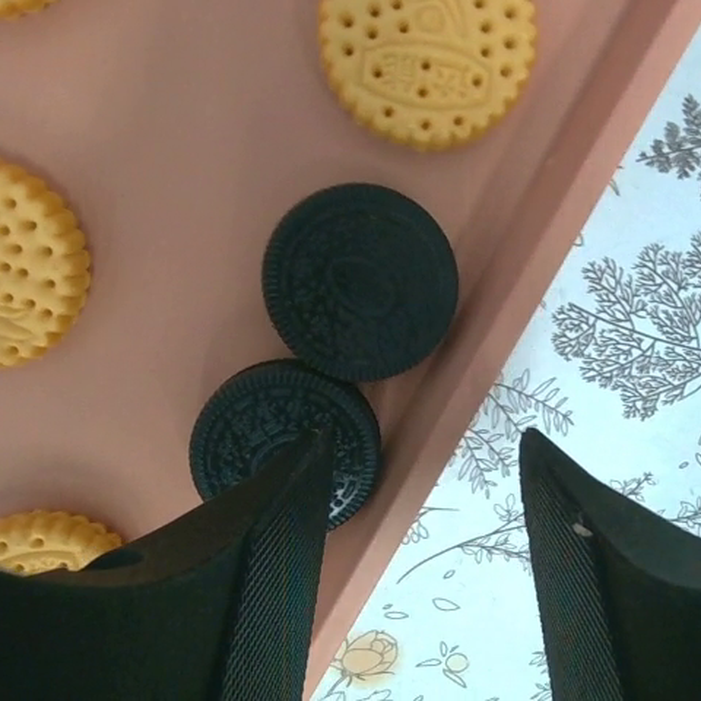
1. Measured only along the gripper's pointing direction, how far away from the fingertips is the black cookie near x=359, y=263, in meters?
approximately 0.030 m
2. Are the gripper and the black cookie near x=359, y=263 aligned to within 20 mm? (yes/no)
no
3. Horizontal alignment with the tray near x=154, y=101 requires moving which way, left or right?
left
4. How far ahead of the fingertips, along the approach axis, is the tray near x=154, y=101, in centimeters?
approximately 5.9 cm
